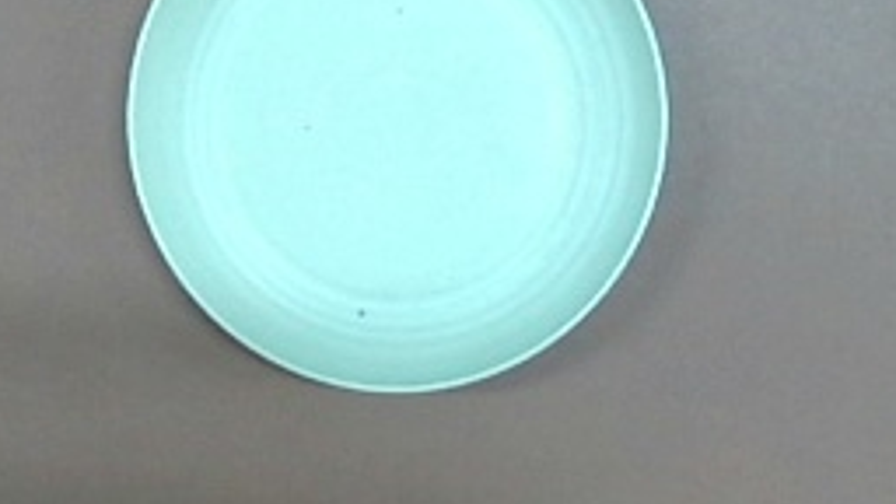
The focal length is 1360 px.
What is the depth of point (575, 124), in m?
0.57
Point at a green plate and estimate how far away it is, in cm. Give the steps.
Pixel: (393, 117)
Edge pixels: (127, 119), (666, 119)
Span in the image = 666 - 127 = 539 px
True span: about 22.4 cm
Distance from the camera = focal length * true span / span in the image = 1360 * 22.4 / 539 = 56.5 cm
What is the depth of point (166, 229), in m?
0.57
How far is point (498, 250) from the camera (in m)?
0.58
